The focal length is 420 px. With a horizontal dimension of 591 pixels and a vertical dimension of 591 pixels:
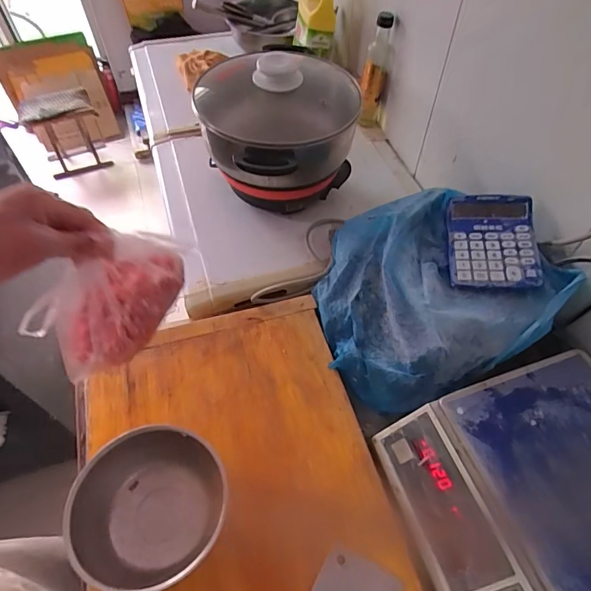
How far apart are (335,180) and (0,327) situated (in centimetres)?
90.9

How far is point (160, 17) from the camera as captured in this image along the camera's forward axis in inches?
77.27

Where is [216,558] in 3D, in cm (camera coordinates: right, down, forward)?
(-9.0, 29.9, 48.2)

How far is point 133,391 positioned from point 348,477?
326 millimetres

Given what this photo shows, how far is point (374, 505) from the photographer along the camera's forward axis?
50.9cm

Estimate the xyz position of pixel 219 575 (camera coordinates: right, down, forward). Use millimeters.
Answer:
(-85, 311, 472)

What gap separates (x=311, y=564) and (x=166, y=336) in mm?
371

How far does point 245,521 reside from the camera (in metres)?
0.51

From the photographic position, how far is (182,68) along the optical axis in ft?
3.56

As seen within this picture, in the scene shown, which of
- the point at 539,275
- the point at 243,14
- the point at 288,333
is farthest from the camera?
the point at 243,14

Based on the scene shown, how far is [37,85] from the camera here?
2.12 metres

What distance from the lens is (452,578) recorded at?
0.48m

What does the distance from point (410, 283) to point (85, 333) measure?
1.350 ft

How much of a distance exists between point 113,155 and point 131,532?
7.155ft

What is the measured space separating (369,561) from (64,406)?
102.6 cm

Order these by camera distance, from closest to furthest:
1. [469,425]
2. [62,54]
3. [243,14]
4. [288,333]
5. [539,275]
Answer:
[469,425] → [539,275] → [288,333] → [243,14] → [62,54]

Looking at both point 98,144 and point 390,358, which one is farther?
point 98,144

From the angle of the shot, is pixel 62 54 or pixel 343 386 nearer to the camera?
pixel 343 386

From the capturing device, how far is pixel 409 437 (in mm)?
551

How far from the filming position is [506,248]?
0.59m

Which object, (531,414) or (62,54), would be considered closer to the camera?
(531,414)

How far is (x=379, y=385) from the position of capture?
592 mm

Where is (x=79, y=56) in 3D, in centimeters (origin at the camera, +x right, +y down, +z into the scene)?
(-111.9, -123.8, 222.8)
